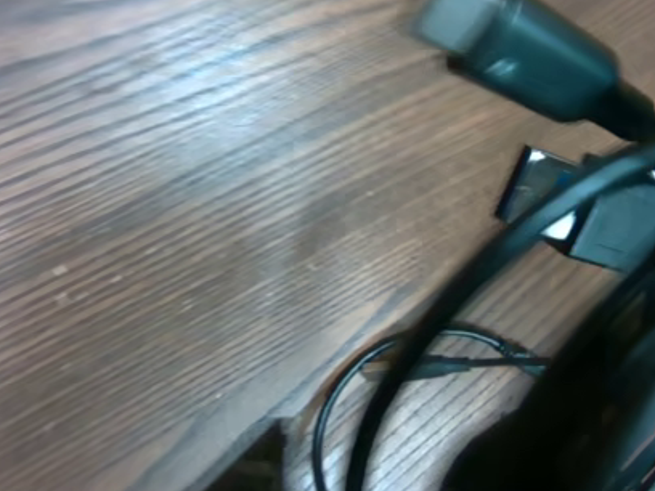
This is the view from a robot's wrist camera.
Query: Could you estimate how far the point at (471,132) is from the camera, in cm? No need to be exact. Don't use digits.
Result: twenty-five centimetres
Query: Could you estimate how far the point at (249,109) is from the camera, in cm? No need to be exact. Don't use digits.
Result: twenty-three centimetres
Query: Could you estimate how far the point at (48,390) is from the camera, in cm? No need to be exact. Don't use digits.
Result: twenty-two centimetres
